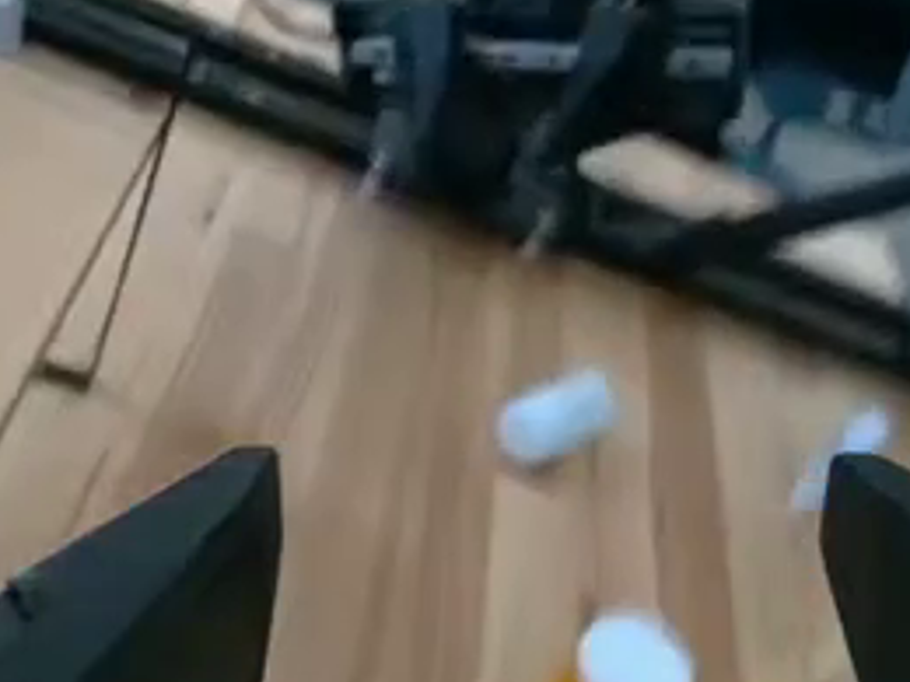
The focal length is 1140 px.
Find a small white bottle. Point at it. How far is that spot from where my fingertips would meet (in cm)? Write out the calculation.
Where the fingertips would meet: at (577, 508), depth ≈ 11.0 cm
Small white bottle: at (561, 410), depth ≈ 58.4 cm
Forward = object depth - fingertip depth = 58.4 - 11.0 = 47.4 cm
Right of the fingertips ≈ 3.6 cm
Down from the fingertips ≈ 3.3 cm
Straight-line distance = √(forward² + right² + down²) = √(47.4² + 3.6² + 3.3²) = 47.7 cm
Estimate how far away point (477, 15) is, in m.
0.52
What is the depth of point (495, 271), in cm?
69.3
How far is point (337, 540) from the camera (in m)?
0.50
